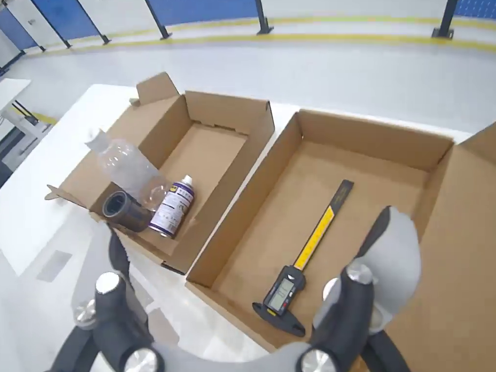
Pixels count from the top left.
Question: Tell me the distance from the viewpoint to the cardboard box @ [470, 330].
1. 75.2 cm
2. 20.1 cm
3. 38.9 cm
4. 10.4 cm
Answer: 2.

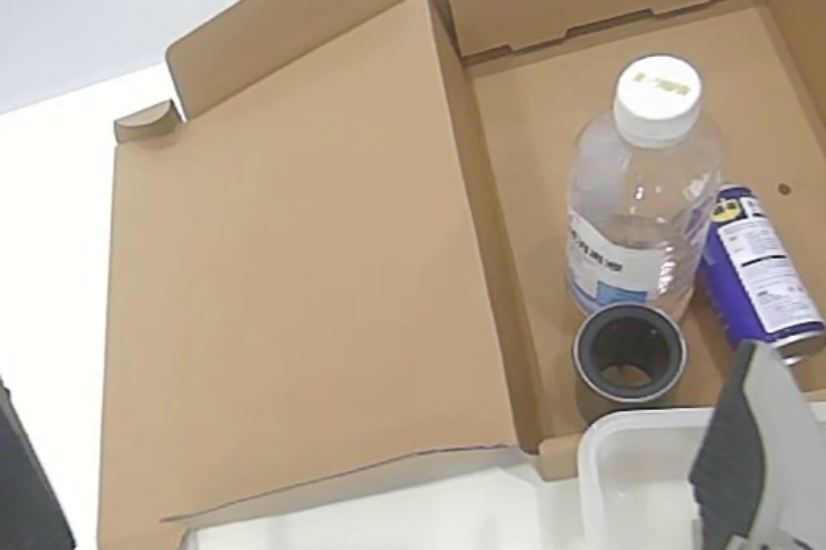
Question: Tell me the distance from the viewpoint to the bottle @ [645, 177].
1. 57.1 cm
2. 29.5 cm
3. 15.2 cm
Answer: 2.

